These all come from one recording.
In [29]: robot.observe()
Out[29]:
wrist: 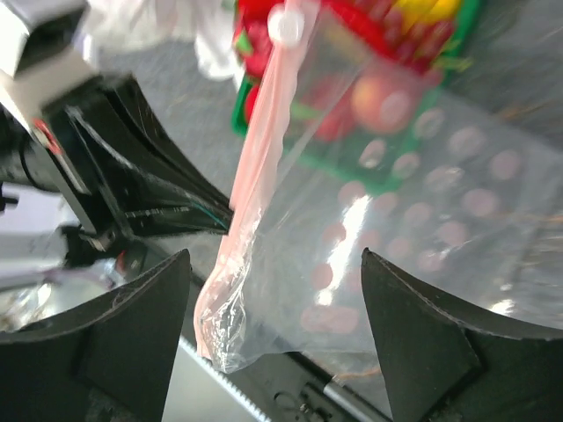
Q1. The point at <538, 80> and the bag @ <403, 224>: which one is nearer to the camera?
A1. point at <538, 80>

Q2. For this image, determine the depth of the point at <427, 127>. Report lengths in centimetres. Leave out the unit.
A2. 38.3

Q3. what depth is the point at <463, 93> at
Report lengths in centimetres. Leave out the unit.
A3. 36.2

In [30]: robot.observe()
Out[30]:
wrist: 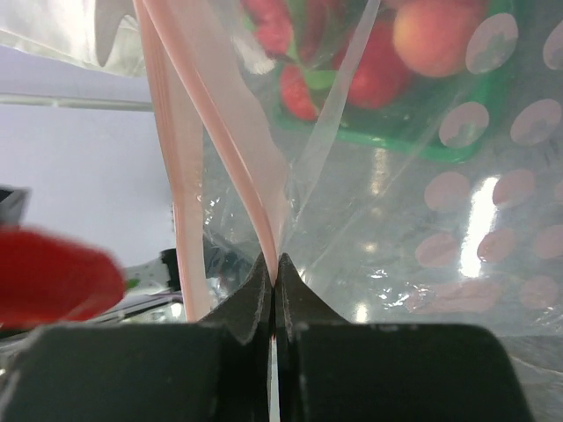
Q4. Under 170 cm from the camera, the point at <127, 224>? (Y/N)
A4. Y

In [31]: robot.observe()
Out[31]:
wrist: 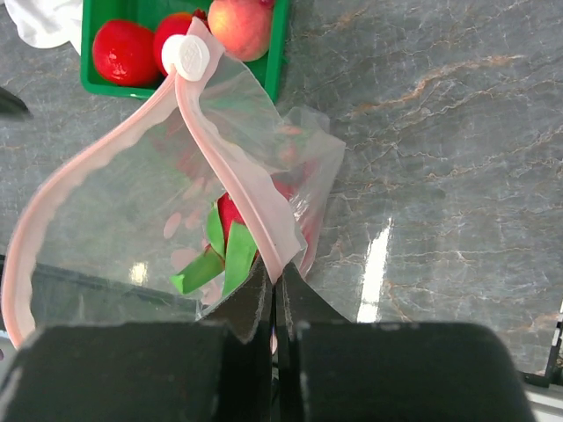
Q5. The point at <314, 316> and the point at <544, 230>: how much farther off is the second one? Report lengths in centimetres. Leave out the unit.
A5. 27.9

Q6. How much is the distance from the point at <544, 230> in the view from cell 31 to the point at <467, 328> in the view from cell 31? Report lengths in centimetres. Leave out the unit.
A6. 41.7

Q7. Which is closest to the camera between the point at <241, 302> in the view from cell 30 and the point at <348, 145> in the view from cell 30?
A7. point at <241, 302> in the view from cell 30

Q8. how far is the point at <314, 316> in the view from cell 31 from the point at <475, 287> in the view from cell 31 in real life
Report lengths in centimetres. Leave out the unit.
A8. 37.6

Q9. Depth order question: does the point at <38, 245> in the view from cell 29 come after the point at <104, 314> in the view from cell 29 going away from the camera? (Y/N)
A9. Y

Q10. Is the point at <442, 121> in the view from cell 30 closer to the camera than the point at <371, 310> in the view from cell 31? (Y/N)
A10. Y

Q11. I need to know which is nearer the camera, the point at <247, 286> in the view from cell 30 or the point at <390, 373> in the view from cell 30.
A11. point at <390, 373> in the view from cell 30

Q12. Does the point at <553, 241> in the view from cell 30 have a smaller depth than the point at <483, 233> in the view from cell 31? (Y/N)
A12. Y

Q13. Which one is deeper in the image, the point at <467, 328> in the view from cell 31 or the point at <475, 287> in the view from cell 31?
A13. point at <475, 287> in the view from cell 31

